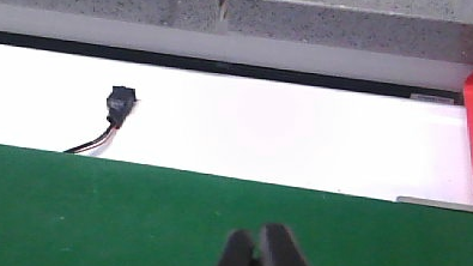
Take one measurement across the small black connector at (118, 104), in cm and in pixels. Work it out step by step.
Actual size ~ 3.5 cm
Endpoints: (109, 121), (128, 88)
Size in pixels = sqrt((128 - 109)**2 + (121 - 88)**2) = 38 px
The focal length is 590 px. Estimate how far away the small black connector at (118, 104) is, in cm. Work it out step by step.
Depth = focal length * actual size / size in pixels = 590 * 3.5 / 38 = 54.3 cm
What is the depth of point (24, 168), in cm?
38.4
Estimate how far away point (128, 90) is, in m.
0.52
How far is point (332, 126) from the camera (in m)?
0.51
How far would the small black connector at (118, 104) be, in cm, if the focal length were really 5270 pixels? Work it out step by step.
Depth = focal length * actual size / size in pixels = 5270 * 3.5 / 38 = 485.4 cm
